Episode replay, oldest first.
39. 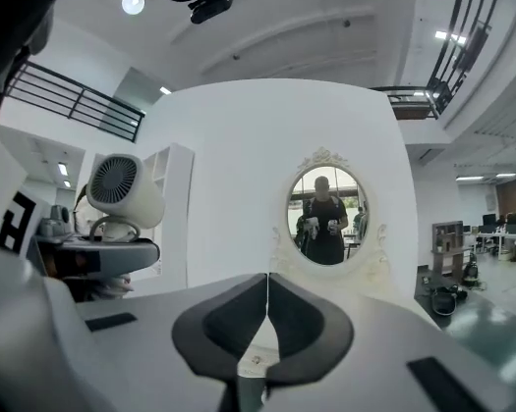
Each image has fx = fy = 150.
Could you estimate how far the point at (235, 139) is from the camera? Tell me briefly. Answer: Roughly 114.4 cm.
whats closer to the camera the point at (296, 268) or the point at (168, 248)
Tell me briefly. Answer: The point at (296, 268) is closest.
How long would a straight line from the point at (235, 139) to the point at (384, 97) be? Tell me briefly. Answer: Looks like 115.3 cm.
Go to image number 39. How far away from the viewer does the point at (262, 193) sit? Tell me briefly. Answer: About 95.4 cm.
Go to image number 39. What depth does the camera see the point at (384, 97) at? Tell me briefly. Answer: 63.9 cm from the camera.
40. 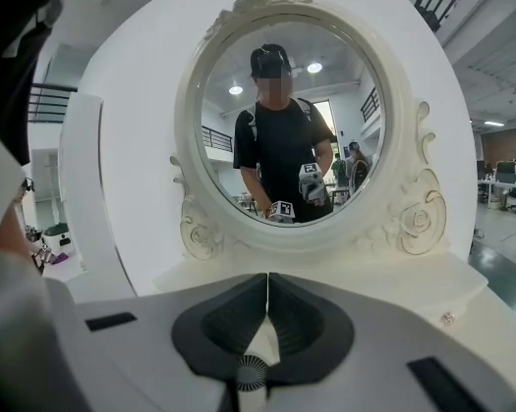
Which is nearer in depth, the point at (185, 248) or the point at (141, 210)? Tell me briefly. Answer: It's the point at (185, 248).
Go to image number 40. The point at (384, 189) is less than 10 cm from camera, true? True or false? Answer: False
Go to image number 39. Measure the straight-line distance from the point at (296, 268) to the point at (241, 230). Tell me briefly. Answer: They're about 43.9 cm apart.
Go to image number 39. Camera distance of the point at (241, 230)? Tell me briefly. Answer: The point at (241, 230) sits about 100.6 cm away.
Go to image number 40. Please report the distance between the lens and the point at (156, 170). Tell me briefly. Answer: 43.2 cm from the camera.
